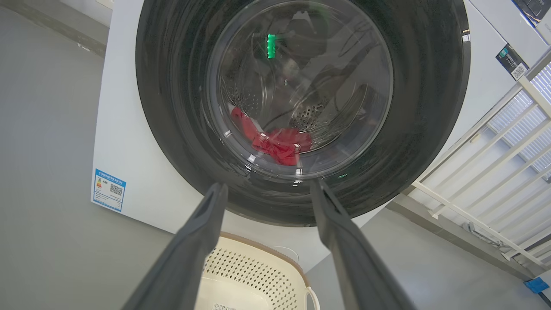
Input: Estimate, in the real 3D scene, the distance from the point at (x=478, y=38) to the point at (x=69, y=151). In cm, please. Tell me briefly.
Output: About 88.7 centimeters, straight-line.
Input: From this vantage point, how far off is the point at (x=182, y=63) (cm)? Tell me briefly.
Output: Estimated at 29.5 centimeters.
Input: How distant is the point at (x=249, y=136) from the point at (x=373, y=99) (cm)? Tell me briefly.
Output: Roughly 23.7 centimeters in a straight line.
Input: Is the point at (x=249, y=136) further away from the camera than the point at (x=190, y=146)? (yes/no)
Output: yes
